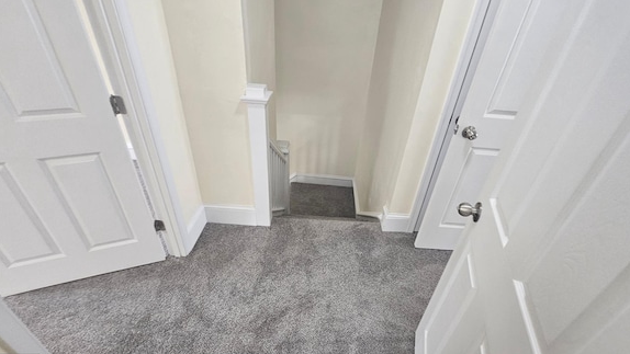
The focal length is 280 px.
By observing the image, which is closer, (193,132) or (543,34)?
(543,34)

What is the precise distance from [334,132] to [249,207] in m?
2.41

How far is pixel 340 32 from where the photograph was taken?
3397mm

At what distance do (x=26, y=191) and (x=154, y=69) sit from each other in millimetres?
750

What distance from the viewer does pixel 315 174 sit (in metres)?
4.57

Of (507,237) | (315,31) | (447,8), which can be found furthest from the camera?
(315,31)

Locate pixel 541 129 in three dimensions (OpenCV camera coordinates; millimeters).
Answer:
(526, -109, 637)

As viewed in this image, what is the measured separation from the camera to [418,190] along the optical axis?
1.88m

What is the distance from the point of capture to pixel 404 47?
6.63 feet

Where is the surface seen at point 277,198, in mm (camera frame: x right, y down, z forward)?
(-344, 203, 2654)

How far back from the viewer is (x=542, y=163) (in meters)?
0.61

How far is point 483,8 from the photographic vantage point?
1.30m

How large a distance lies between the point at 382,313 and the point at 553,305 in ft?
3.71

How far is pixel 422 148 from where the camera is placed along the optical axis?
1752mm

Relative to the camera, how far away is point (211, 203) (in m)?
2.02

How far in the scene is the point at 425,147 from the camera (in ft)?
5.72

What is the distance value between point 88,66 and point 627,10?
1594 mm

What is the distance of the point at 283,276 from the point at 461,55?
1.55 metres

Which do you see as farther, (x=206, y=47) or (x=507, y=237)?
(x=206, y=47)

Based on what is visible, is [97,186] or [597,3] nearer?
[597,3]

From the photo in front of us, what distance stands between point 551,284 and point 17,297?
2232 mm

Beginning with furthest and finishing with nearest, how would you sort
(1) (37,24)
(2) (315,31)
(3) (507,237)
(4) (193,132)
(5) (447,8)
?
1. (2) (315,31)
2. (4) (193,132)
3. (5) (447,8)
4. (1) (37,24)
5. (3) (507,237)

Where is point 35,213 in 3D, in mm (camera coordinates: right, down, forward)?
(-1254, 163, 1340)
